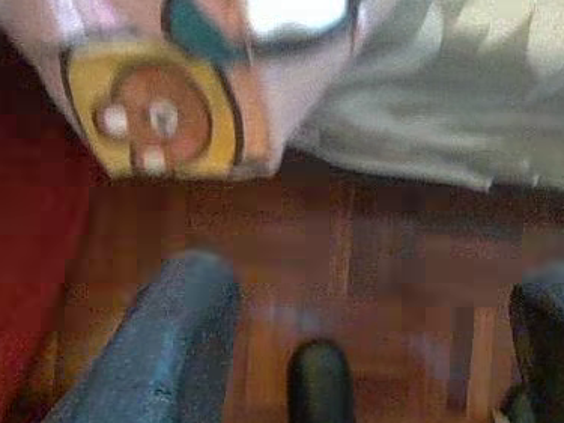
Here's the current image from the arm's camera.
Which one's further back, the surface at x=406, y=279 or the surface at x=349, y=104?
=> the surface at x=406, y=279
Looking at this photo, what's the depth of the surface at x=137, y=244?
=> approx. 66.3 centimetres
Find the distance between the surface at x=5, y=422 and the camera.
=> approx. 62.0 centimetres
